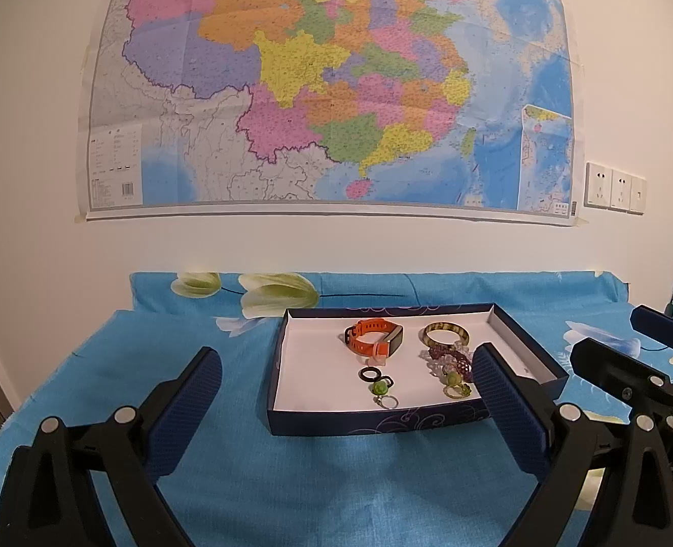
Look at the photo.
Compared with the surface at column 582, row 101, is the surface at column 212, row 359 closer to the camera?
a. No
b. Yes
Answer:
b.
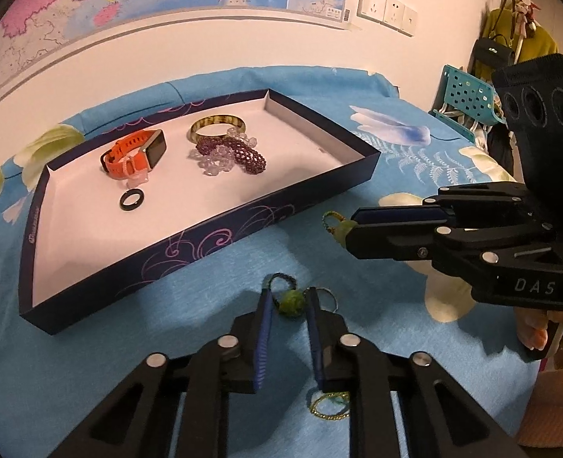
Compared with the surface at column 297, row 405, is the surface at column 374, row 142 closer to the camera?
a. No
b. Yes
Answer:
a.
